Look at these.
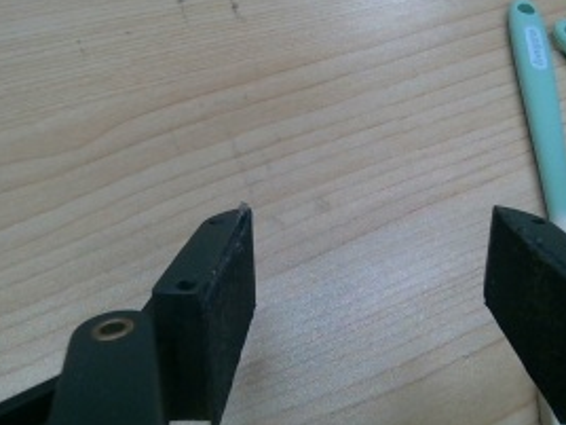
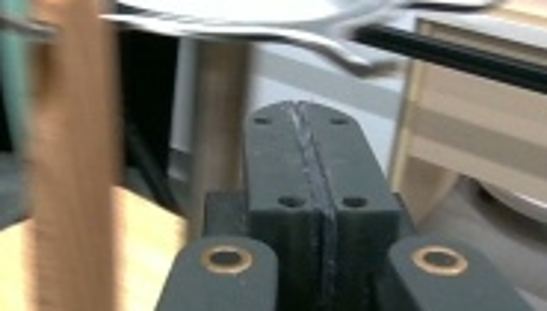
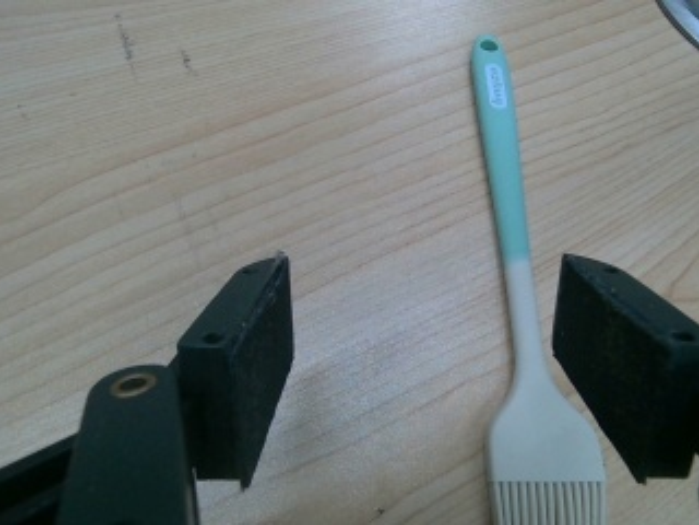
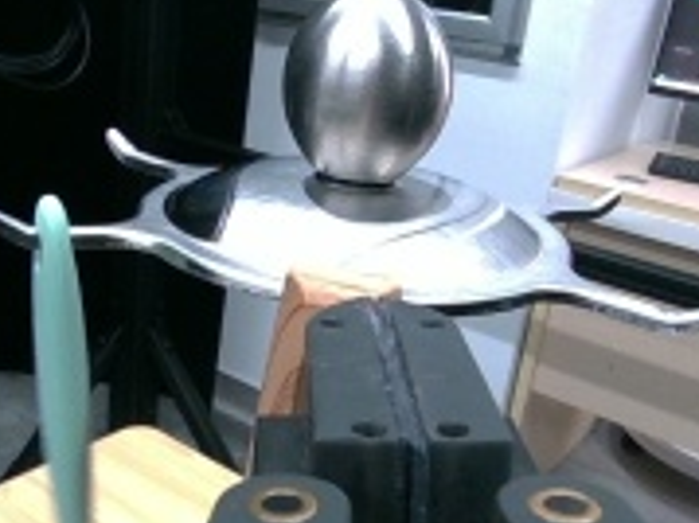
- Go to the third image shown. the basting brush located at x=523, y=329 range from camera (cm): 14.2
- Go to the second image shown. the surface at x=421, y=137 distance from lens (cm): 160.2
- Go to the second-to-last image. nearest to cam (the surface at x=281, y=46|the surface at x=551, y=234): surface at x=551, y=234
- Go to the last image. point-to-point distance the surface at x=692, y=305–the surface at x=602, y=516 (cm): 109.8
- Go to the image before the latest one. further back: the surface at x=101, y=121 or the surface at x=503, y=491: surface at x=101, y=121
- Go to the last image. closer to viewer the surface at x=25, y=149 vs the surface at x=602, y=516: surface at x=602, y=516
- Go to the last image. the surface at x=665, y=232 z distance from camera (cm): 136.5
